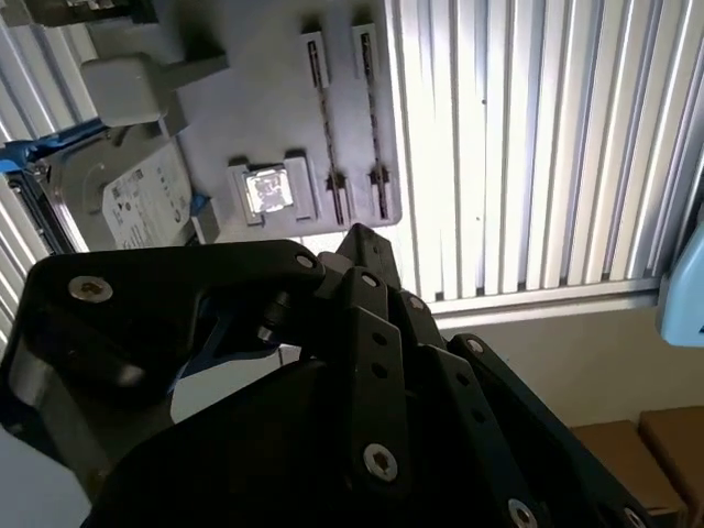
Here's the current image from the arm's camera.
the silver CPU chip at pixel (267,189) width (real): 3.5 centimetres
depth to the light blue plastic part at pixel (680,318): 38.8 centimetres
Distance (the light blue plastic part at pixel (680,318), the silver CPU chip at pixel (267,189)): 38.2 centimetres
